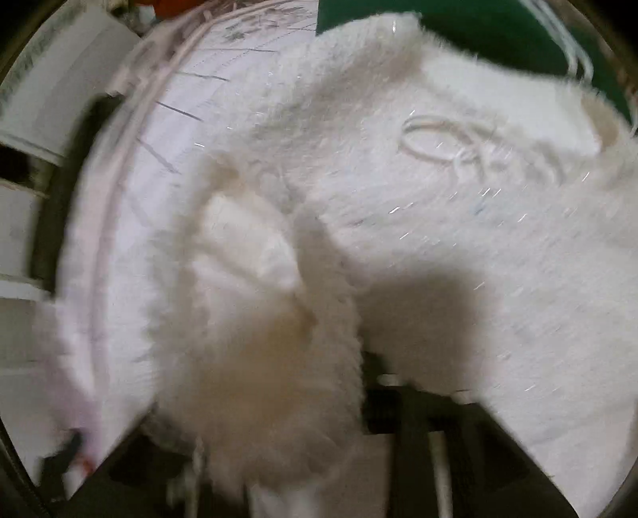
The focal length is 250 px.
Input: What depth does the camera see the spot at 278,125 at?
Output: 5.5 inches
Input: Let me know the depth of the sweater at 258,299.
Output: 4.3 inches
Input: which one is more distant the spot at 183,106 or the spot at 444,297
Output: The spot at 183,106
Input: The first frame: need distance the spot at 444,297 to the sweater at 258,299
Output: 3.4 inches
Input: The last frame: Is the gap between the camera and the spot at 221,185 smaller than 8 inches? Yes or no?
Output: Yes
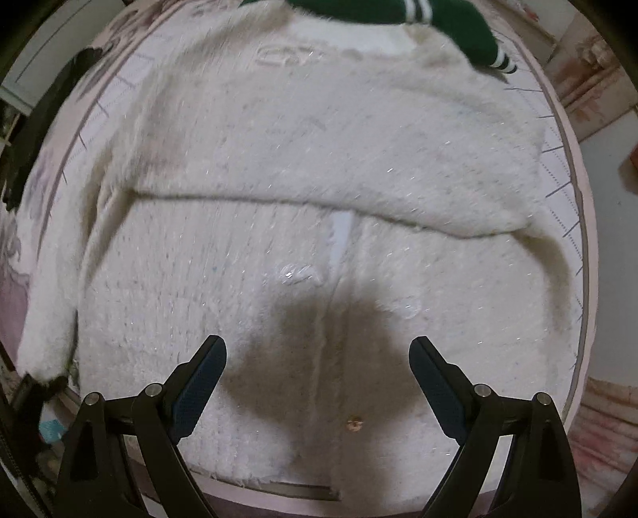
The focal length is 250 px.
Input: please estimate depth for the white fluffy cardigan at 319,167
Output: 6.4 inches
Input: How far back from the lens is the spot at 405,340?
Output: 5.9 inches
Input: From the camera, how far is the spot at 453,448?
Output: 5.3 inches
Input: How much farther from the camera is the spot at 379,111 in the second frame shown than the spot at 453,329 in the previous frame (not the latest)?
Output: 2.7 inches
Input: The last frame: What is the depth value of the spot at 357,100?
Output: 6.7 inches
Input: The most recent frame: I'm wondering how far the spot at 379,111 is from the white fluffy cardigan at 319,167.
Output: 3.1 inches
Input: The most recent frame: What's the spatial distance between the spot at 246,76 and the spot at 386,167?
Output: 6.4 inches
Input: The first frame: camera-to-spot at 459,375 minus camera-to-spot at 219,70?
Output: -3.0 inches
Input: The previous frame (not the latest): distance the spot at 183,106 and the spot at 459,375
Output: 11.8 inches
